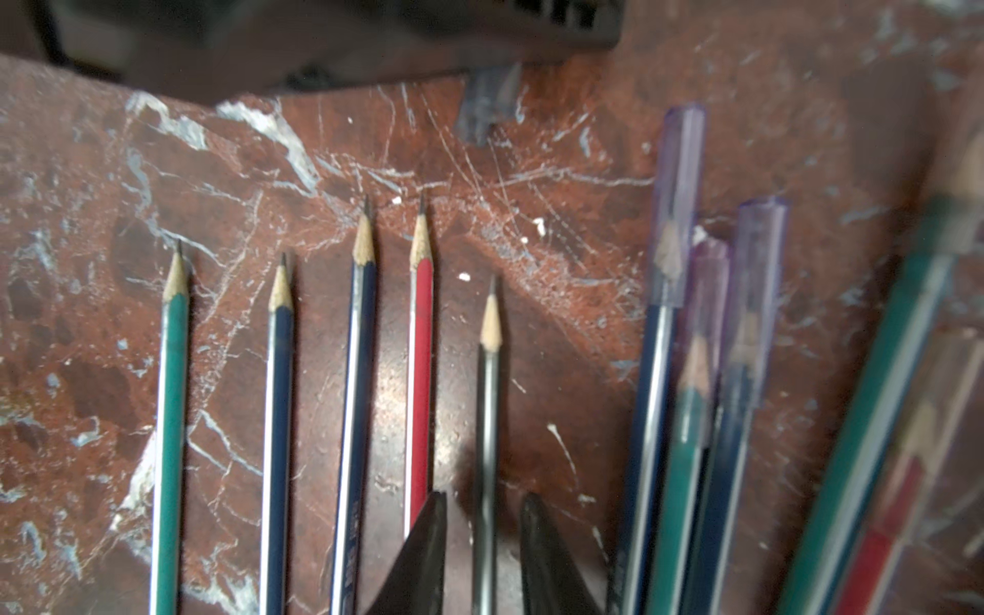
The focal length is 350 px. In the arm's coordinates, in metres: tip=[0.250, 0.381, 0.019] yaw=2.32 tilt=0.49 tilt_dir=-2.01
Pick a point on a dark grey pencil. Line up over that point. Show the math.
Dark grey pencil: pixel (487, 414)
Where the gripper would land: (488, 496)
Error right in the picture ~ 0.000 m
Error up in the picture ~ 0.022 m
Picture right, in the arm's axes = (cos(yaw), sin(yaw)) = (cos(2.32), sin(2.32)) = (-0.681, 0.732)
Picture up, in the arm's axes = (-sin(yaw), cos(yaw)) = (-0.732, -0.681)
Move = error right * picture right + error up * picture up = 0.000 * (-0.681, 0.732) + 0.022 * (-0.732, -0.681) = (-0.016, -0.015) m
Goal = tip + move = (0.250, 0.381) + (-0.016, -0.015) = (0.234, 0.366) m
Distance to move = sqrt((-0.016)**2 + (-0.015)**2) = 0.022 m
Lined up already (within 0.02 m)? 0.022 >= 0.02, so no
